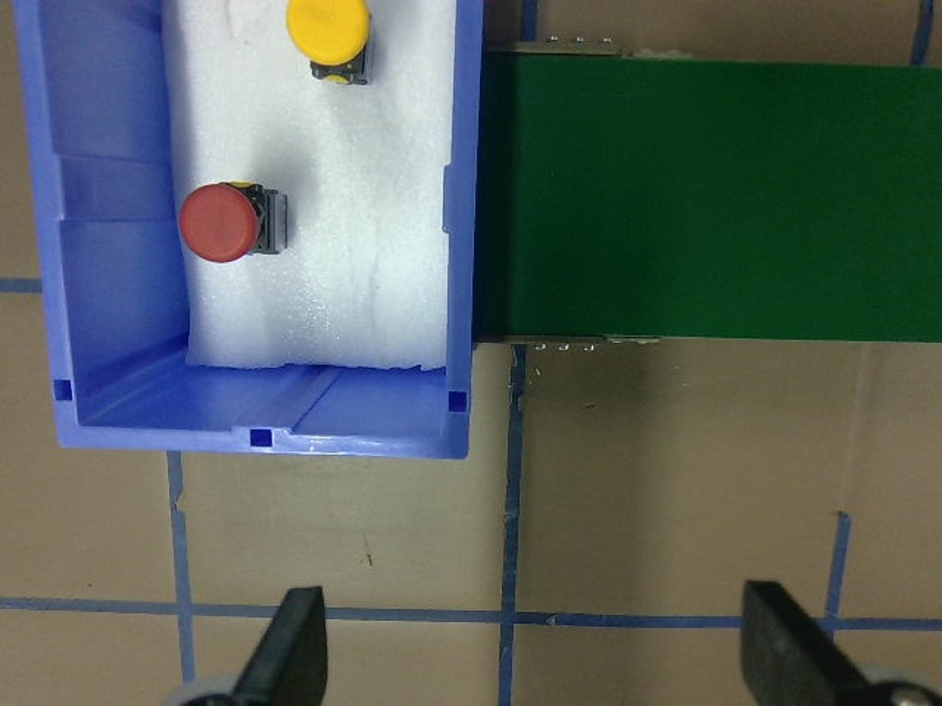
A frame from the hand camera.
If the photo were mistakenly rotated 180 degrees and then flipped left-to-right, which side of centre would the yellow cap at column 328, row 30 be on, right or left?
Left
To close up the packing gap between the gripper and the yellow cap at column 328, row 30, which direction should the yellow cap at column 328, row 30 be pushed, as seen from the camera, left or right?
Right
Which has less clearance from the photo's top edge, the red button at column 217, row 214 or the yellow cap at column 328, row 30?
The yellow cap
